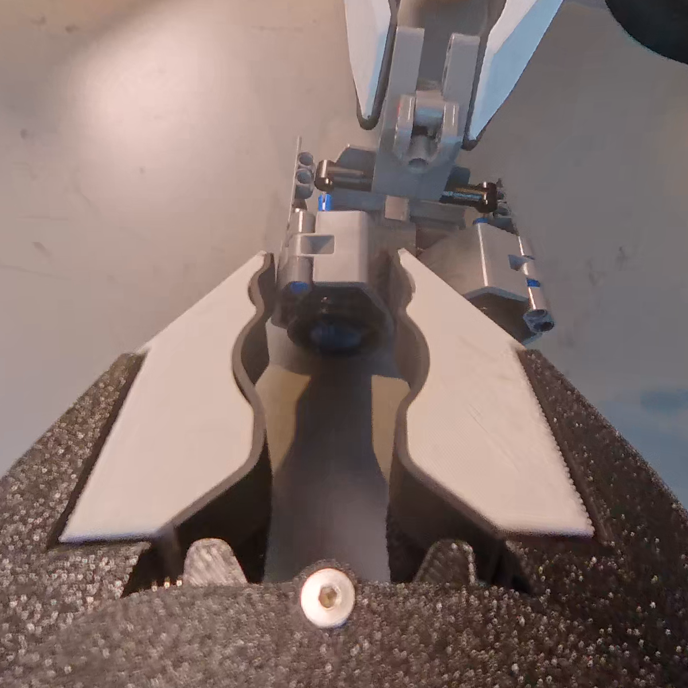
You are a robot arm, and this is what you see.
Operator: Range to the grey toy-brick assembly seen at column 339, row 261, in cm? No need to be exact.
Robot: 13 centimeters or so.
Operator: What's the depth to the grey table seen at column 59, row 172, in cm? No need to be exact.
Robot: 16 centimeters or so.
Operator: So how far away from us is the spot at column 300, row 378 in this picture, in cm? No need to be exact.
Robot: I'd estimate 16 centimeters.
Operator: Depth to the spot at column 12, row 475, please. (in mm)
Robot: The spot at column 12, row 475 sits about 74 millimeters away.
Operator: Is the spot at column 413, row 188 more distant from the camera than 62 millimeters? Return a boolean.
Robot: true
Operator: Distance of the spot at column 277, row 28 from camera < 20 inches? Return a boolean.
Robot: true
